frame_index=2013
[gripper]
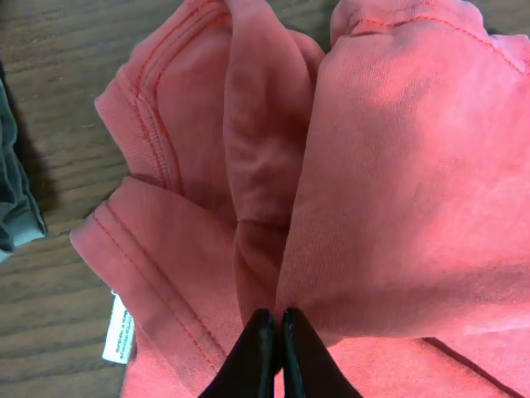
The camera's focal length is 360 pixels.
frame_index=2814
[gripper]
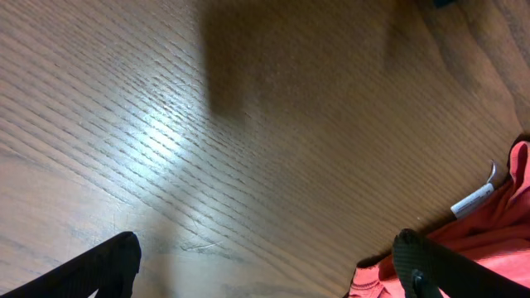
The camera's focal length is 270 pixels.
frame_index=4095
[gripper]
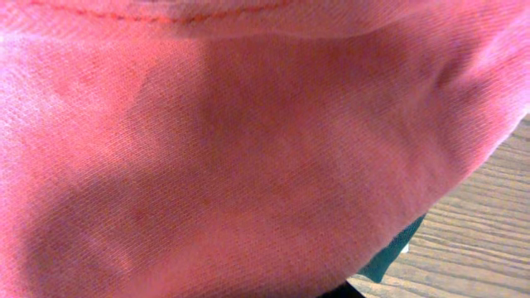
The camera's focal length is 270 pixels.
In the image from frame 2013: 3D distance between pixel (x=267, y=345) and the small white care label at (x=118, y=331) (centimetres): 9.9
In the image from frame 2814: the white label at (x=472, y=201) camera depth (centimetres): 19.5
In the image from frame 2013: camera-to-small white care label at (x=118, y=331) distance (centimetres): 14.8
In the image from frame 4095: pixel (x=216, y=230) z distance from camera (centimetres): 7.2
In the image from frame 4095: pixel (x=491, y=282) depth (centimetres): 25.0
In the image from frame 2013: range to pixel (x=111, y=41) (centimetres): 15.7
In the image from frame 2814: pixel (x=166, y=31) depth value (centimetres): 13.5
